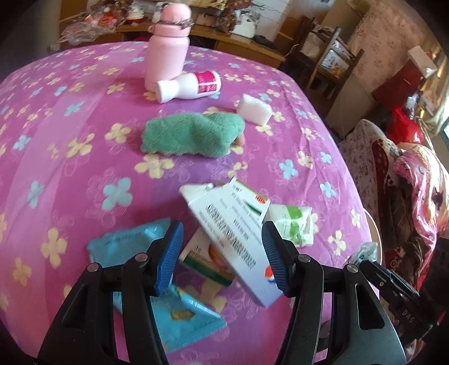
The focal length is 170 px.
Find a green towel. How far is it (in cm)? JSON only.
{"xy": [194, 135], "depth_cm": 19.2}
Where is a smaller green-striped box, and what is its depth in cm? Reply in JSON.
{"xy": [208, 258], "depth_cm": 13.4}
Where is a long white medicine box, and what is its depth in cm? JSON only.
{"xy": [233, 239], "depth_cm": 13.1}
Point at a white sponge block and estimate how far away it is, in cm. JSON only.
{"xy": [254, 108], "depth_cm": 27.4}
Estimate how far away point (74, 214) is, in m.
0.134
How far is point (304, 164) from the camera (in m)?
0.287
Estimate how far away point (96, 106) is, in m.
0.213
